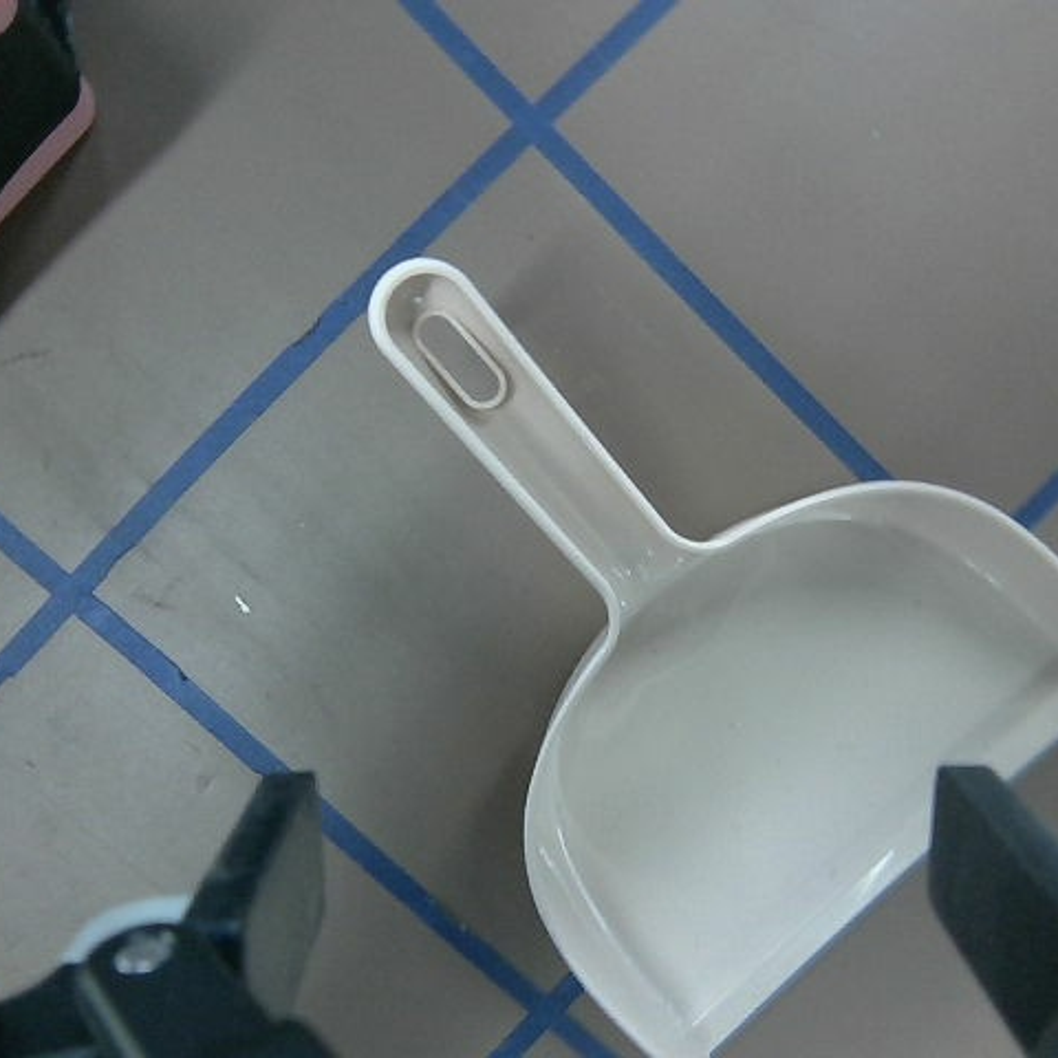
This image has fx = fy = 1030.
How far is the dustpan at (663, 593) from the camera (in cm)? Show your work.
True span ≈ 29.7 cm
Edges: (383, 275), (907, 871)
Span in pixels = √((907 − 383)² + (871 − 275)²) = 794 px
Distance = focal length × true span ÷ span in pixels = 1030 × 29.7 ÷ 794 = 38.5 cm
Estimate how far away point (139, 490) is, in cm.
37.4
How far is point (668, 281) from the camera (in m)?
0.380
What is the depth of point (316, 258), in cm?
37.2
